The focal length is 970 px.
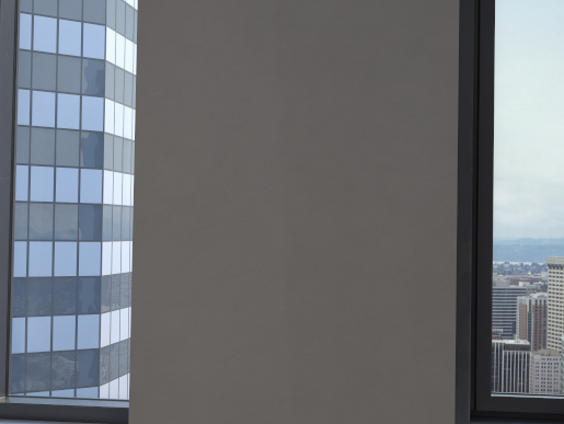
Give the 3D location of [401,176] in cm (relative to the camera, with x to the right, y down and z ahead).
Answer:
(36, -11, 291)

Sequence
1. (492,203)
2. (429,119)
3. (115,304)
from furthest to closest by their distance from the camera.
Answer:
1. (115,304)
2. (492,203)
3. (429,119)

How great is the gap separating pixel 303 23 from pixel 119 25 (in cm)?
89

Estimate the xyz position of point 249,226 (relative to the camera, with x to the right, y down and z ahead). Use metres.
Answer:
(-0.10, 0.04, 2.99)

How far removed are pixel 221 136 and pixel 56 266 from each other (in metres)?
0.96

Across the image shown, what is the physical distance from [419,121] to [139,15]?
0.94 meters

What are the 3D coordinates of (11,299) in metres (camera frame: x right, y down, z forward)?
(-0.99, 0.32, 3.60)

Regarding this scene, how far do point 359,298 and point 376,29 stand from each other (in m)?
0.82

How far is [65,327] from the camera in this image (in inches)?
140

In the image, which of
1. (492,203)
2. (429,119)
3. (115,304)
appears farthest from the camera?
(115,304)

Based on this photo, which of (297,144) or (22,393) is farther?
(22,393)

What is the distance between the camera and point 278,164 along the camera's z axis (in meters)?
2.98

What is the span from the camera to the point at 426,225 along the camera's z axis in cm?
290

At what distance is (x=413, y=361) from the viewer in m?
2.89

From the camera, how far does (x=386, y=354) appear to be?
2.91 m

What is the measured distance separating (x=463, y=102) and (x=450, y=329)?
80cm

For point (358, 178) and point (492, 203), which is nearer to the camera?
point (358, 178)

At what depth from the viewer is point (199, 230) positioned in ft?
9.87

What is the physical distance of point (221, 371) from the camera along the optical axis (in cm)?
299

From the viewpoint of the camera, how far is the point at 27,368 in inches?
141

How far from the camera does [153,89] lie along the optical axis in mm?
3046

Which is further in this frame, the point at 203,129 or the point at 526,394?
the point at 526,394

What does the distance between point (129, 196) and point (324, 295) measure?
95 centimetres
